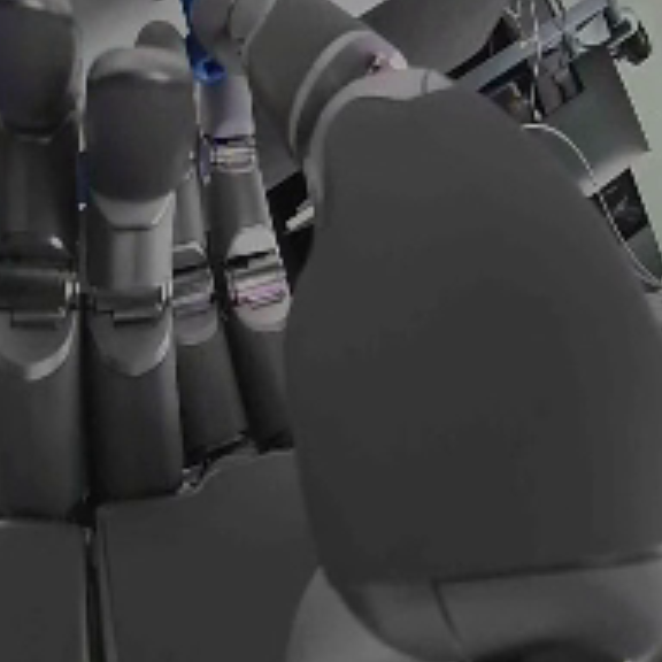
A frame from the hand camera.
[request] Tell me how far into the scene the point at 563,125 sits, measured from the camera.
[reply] Somewhere near 125 cm.
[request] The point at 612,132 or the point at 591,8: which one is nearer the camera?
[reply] The point at 591,8.
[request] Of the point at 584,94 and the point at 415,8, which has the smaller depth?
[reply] The point at 415,8 is closest.
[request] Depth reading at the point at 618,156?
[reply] 126 cm, roughly.
